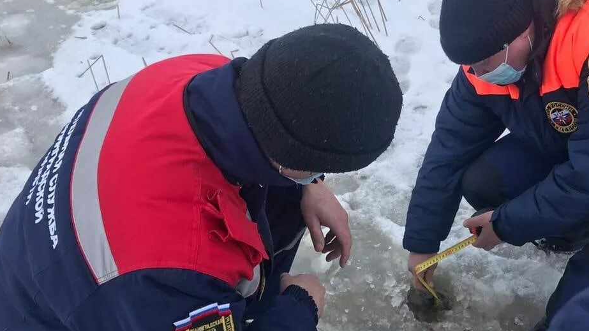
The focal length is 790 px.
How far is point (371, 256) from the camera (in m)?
2.036
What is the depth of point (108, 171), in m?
1.214
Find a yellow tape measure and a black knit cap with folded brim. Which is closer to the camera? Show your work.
Yellow tape measure: at (440, 259), depth: about 185.9 cm
Black knit cap with folded brim: at (320, 99), depth: about 122.8 cm
Compare the depths: 122.8 < 185.9
Answer: black knit cap with folded brim
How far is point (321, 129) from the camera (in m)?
1.240
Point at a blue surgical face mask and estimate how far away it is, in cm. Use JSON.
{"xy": [505, 71], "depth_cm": 165.8}
